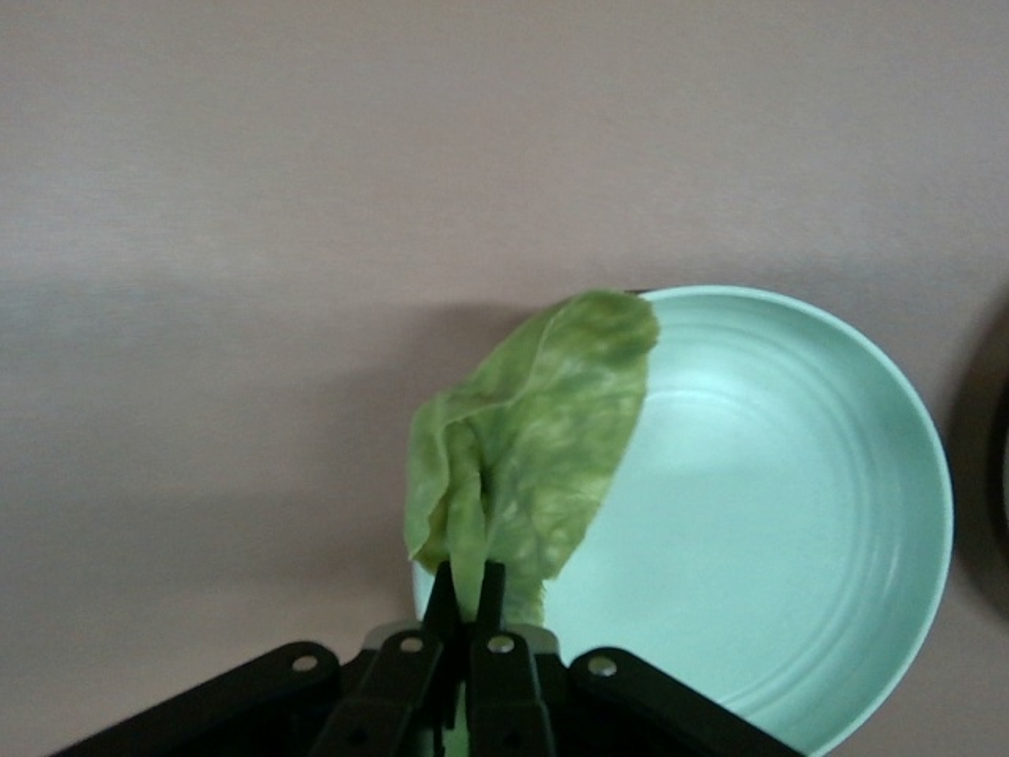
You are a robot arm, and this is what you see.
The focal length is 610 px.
distance the mint green plate seen at (762, 555) to the crinkled green lettuce seen at (516, 448) ... 0.136 metres
the crinkled green lettuce camera distance ... 0.154 metres
the crinkled green lettuce - width ... 0.051 metres
the crinkled green lettuce length ... 0.077 metres
